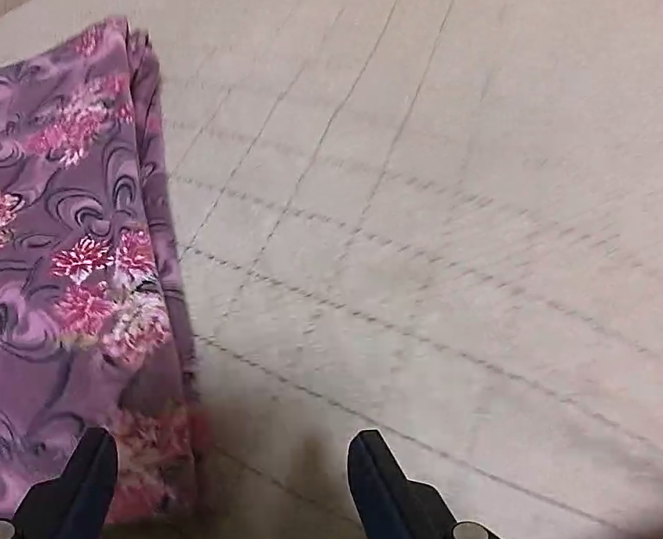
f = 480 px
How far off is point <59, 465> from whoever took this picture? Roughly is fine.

14 centimeters

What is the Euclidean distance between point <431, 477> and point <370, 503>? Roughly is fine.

6 centimeters

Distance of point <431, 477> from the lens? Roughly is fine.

15 centimeters

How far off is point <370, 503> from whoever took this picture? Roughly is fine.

9 centimeters

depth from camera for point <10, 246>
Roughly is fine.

18 centimeters

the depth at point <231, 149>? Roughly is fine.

23 centimeters

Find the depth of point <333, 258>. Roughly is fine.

19 centimeters

